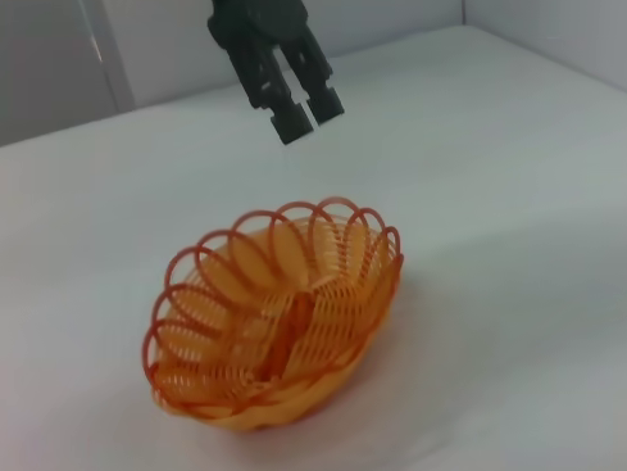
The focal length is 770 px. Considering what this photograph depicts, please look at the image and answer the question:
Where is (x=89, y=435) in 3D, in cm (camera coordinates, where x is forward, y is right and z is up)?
(41.8, -11.9, -10.7)

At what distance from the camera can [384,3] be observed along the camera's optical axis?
35.51 inches

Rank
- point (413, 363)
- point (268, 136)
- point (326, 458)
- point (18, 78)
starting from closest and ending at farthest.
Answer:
point (326, 458) → point (413, 363) → point (268, 136) → point (18, 78)

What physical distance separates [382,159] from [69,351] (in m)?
0.297

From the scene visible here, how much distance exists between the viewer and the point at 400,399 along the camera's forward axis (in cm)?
39.7

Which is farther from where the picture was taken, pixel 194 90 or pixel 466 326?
pixel 194 90

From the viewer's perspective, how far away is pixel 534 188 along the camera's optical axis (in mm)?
565

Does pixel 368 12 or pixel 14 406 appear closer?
pixel 14 406

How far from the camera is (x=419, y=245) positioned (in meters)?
0.525

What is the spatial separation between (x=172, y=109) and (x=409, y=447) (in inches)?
22.45

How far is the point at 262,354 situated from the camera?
440mm

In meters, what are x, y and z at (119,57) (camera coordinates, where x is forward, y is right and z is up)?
(0.856, -0.207, 0.190)

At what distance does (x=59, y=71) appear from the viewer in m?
1.018

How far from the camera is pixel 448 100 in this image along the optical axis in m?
0.737

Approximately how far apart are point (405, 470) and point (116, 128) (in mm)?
573

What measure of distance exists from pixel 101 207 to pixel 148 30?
0.262 metres

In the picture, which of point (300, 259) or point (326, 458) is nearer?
point (326, 458)

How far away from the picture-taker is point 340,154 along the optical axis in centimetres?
67.4

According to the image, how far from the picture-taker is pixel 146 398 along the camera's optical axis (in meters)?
0.436

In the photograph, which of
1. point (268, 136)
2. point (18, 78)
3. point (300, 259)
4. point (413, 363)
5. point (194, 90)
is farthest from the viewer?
point (18, 78)

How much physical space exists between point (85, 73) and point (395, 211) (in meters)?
0.599

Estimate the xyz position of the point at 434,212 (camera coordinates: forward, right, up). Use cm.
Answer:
(55.9, 8.7, 1.7)

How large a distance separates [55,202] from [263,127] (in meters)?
0.202
